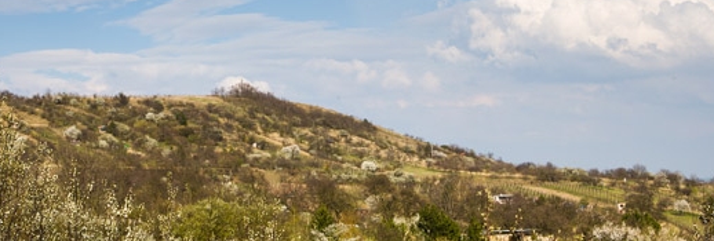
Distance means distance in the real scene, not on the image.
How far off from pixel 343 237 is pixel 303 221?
6774mm

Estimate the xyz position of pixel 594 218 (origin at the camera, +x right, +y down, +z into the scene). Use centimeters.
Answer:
(2515, 1035, 7646)

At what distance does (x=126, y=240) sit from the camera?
17.6m

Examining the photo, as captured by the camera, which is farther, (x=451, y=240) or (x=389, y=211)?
(x=389, y=211)

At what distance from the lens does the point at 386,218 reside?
59.8 metres

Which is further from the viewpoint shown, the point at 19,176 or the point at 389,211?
the point at 389,211

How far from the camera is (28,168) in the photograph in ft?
53.5

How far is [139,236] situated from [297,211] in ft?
159

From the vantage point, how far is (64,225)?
2127 cm

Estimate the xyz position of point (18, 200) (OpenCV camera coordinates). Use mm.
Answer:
(-7335, 1733, 15872)

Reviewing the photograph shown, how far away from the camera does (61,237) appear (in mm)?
19920

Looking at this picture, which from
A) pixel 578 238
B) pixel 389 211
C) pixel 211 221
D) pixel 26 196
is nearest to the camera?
pixel 578 238

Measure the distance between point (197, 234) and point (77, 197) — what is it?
31.0 meters

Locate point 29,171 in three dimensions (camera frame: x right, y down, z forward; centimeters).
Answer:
(-775, 121, 1732)

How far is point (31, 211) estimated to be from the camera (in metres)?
16.7

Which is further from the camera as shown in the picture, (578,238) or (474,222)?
(474,222)

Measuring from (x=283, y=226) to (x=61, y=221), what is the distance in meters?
23.3

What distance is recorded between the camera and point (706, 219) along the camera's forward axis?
1988cm

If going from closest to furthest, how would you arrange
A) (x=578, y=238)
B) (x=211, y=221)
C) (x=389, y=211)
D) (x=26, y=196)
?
(x=578, y=238) < (x=26, y=196) < (x=211, y=221) < (x=389, y=211)

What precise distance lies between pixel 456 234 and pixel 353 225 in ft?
27.1

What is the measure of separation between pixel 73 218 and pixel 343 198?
5396 cm

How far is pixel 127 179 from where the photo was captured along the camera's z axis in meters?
68.0

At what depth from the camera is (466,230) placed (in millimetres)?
63164
